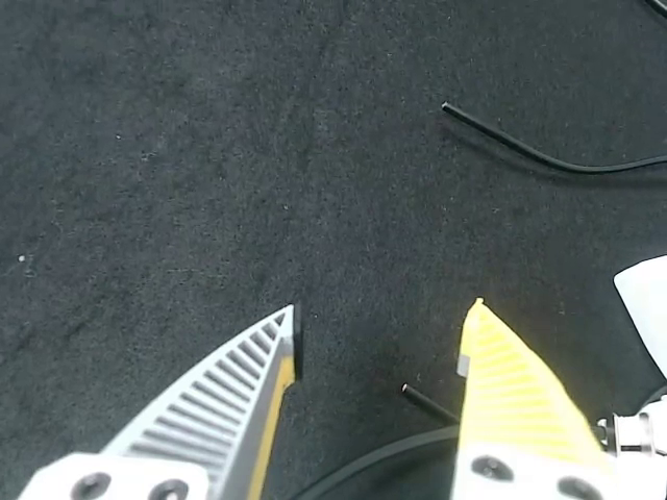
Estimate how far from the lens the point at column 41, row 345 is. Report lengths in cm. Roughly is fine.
I'd estimate 17 cm.
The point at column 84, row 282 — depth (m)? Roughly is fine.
The camera is 0.18 m from the point at column 84, row 282.
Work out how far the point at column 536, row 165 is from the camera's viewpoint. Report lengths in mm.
Close to 227 mm.
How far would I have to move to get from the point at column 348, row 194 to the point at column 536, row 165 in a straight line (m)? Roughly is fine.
approx 0.09 m
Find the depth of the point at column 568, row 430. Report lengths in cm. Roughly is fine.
Around 8 cm.
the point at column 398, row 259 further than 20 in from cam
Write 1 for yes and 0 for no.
0
